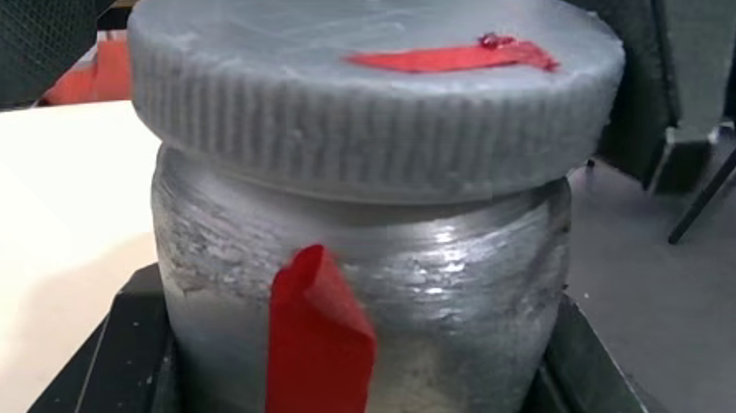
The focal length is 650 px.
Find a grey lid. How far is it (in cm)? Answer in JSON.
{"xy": [470, 145], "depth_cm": 5.3}
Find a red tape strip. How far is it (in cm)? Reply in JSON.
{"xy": [323, 343], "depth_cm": 5.8}
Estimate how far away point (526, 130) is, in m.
0.054
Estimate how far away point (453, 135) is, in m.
0.052
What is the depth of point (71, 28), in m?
0.093
